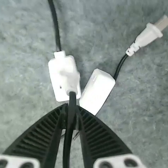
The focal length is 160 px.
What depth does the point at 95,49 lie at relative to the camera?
0.629ft

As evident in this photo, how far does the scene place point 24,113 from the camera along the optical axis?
216 mm

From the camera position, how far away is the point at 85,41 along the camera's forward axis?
19.0cm

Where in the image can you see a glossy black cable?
(69, 137)

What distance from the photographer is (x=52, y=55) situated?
0.196 meters

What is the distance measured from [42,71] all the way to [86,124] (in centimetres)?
11.8

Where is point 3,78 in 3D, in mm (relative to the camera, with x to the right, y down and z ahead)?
(-105, -7, 206)

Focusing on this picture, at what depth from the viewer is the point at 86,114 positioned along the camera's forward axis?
0.118 meters

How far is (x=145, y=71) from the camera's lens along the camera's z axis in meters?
0.194

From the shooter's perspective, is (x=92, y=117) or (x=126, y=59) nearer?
(x=92, y=117)

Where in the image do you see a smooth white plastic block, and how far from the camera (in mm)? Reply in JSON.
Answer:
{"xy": [63, 80], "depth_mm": 180}

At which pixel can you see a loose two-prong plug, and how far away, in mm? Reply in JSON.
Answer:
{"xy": [149, 34], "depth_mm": 168}

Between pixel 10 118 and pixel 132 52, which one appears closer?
pixel 132 52

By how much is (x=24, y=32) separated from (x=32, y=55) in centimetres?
2.7

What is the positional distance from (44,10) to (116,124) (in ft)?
0.554

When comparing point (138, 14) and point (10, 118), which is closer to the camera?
point (138, 14)

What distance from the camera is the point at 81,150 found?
0.224 metres

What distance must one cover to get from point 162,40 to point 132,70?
0.047 metres

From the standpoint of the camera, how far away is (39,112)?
0.704 feet

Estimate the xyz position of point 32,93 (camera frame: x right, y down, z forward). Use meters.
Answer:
(-0.069, 0.013, 0.209)
